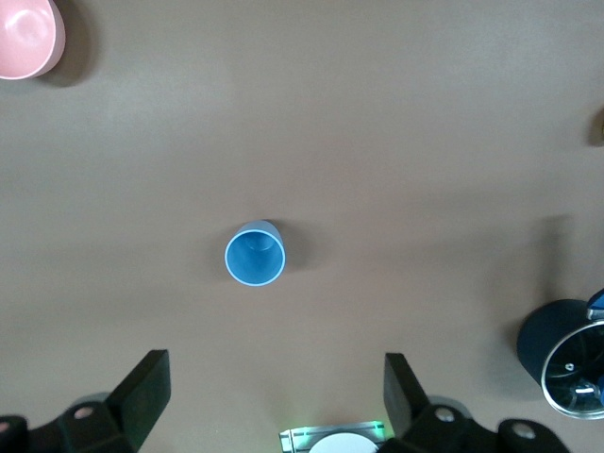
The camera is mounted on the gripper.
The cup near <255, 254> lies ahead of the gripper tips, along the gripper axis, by 16.0 inches.
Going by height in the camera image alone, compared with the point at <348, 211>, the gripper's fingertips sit lower.
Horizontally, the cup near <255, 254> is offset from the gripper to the left.
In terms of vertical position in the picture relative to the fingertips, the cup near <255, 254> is further up.
